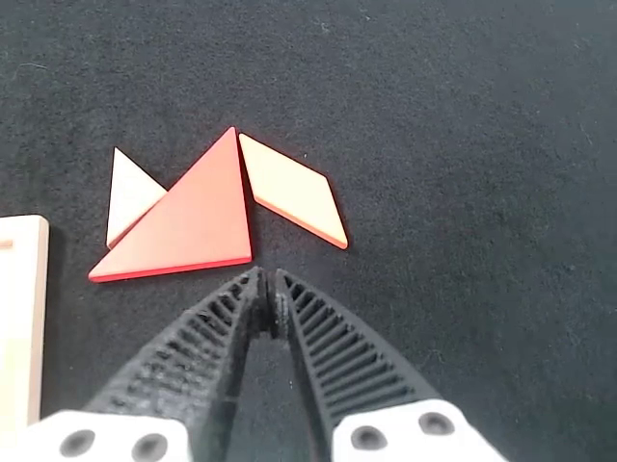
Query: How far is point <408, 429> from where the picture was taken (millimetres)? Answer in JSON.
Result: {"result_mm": 78}
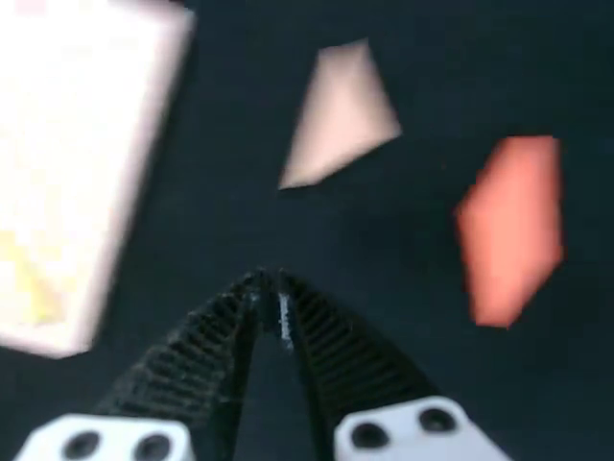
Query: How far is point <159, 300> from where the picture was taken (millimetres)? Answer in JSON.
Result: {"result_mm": 172}
